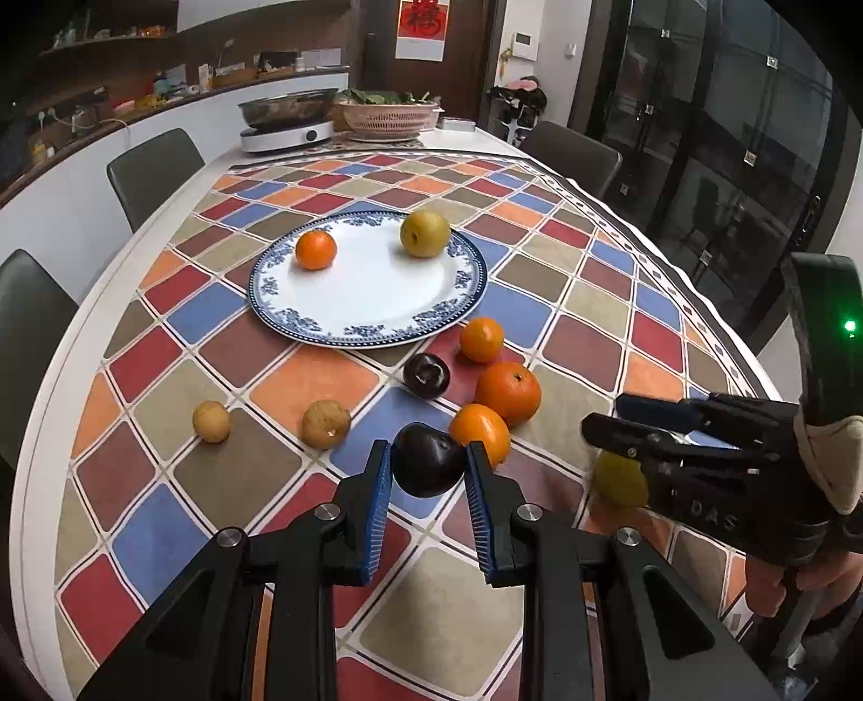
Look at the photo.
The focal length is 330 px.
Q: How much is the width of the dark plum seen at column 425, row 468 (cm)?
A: The dark plum seen at column 425, row 468: about 2.7 cm.
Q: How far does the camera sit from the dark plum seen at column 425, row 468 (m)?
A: Somewhere near 0.109 m.
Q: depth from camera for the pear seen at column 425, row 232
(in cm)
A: About 28.7 cm from the camera.
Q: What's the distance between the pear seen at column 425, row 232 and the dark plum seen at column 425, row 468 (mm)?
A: Roughly 237 mm in a straight line.
